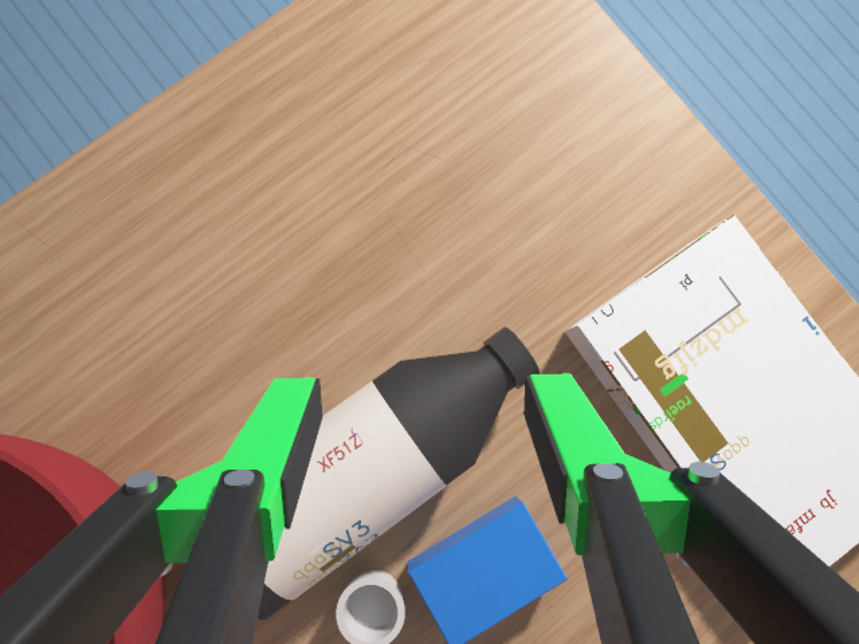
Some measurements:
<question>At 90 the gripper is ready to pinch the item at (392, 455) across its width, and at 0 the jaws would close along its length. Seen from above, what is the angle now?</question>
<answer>Around 35 degrees.</answer>
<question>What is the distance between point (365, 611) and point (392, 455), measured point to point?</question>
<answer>Around 4 inches.</answer>
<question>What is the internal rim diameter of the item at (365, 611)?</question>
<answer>Around 1 inch.</answer>
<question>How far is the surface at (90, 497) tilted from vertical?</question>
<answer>Around 2 degrees.</answer>
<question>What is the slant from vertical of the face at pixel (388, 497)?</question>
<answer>Around 57 degrees.</answer>
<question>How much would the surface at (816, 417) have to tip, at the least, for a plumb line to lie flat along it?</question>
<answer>Around 90 degrees.</answer>
